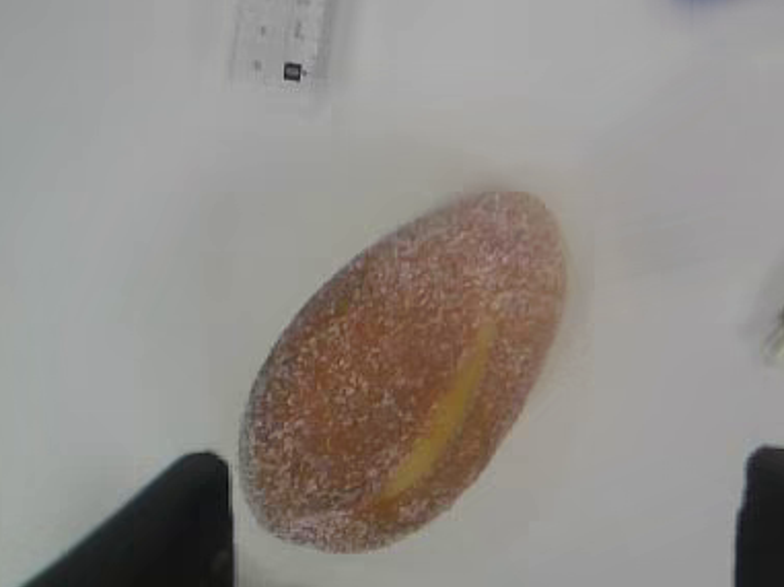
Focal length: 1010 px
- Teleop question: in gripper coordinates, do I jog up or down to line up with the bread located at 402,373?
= down
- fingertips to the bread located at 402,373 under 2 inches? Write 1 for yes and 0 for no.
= 0
